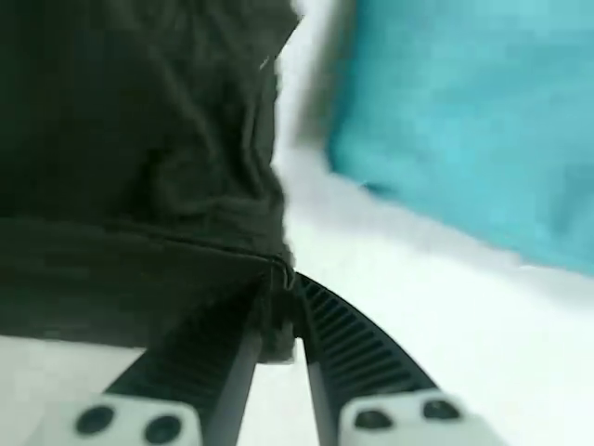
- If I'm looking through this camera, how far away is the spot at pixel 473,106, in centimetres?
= 13.4
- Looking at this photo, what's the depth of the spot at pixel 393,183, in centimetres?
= 13.0
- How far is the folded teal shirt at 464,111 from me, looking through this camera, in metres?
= 0.133
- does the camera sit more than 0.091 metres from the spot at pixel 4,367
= Yes.
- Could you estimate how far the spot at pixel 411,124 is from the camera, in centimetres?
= 12.8
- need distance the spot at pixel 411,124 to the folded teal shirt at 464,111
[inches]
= 0.8
